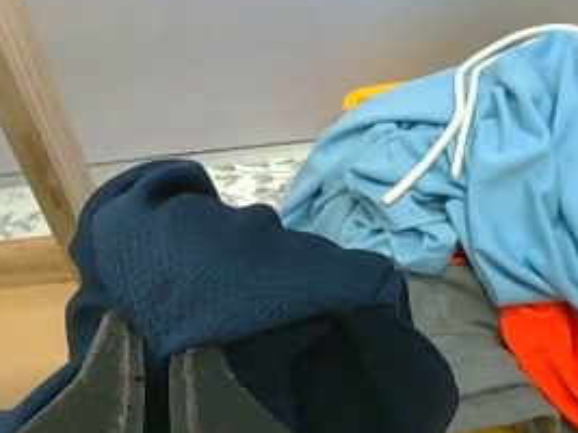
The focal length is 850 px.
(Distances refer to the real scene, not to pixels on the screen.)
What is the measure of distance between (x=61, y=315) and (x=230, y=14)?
283 mm

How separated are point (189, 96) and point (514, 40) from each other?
10.80 inches

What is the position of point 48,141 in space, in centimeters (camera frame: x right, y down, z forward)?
(-11.5, -3.6, 39.7)

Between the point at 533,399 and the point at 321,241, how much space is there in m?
0.431

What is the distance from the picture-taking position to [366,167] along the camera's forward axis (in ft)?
2.015

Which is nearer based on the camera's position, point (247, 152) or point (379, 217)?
point (379, 217)

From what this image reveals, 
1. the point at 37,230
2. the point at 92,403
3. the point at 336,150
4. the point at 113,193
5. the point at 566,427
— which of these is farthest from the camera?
the point at 37,230

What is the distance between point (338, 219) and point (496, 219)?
114mm

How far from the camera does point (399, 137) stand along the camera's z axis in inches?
24.61

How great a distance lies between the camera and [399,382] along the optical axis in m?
0.164

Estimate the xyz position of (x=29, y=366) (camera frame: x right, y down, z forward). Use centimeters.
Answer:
(-20.5, 11.9, 65.1)

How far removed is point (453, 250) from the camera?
0.580 metres

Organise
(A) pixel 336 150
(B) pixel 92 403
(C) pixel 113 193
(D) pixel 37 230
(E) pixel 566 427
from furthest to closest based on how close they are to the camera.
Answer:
(D) pixel 37 230 → (A) pixel 336 150 → (E) pixel 566 427 → (C) pixel 113 193 → (B) pixel 92 403

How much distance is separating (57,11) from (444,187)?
341mm

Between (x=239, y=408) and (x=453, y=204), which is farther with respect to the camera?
(x=453, y=204)

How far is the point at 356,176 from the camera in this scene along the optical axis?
0.615 meters

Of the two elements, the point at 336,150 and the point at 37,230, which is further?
the point at 37,230

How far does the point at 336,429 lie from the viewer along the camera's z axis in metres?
0.162

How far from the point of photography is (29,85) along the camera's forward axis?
14.67 inches

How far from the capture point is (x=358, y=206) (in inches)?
24.40

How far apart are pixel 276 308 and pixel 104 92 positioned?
0.646 meters

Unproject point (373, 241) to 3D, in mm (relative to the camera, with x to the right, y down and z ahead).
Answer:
(56, 17, 592)

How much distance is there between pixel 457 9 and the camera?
0.713 metres
